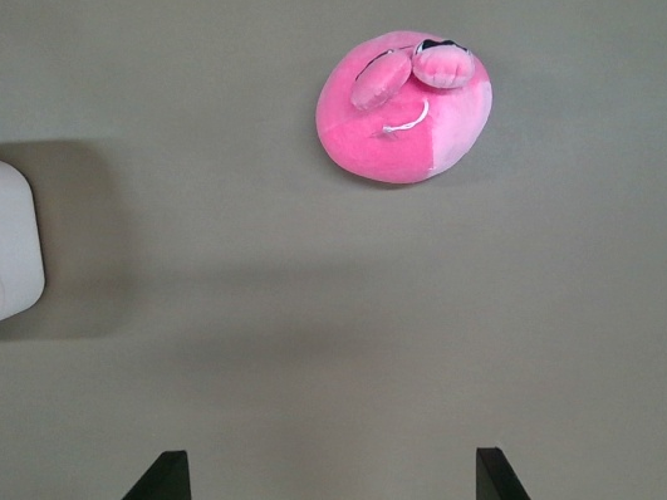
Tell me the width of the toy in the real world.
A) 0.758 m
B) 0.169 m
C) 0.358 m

B

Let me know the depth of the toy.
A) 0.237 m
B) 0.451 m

B

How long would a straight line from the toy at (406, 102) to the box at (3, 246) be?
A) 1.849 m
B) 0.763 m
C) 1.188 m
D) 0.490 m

D

